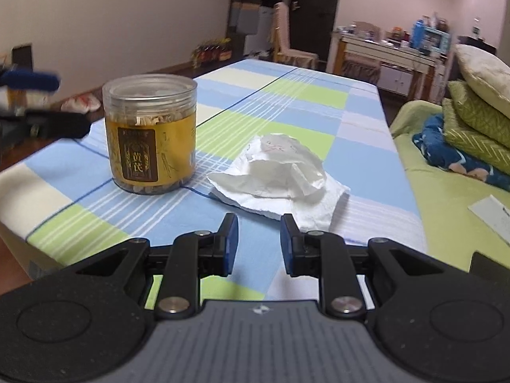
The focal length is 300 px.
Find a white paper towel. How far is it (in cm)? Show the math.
Location: (277, 177)
Edge pixels: (266, 215), (294, 138)
Size in pixels = sqrt((294 - 266)**2 + (215 - 138)**2) = 82 px
True size ~ 6.9 cm
Distance = focal length * true size / size in pixels = 300 * 6.9 / 82 = 25.2 cm
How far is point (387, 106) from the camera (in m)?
3.590
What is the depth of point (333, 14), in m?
5.809
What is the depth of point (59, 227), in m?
0.193
